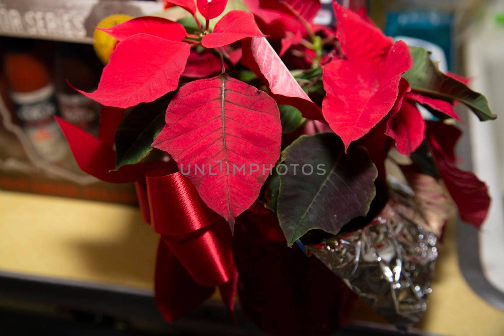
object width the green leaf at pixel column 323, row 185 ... 7.2cm
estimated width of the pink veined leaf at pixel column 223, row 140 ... 7.6cm
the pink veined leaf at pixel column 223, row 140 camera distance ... 37.0cm
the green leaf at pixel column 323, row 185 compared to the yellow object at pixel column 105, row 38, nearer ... the green leaf
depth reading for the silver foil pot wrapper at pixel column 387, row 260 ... 45.8cm
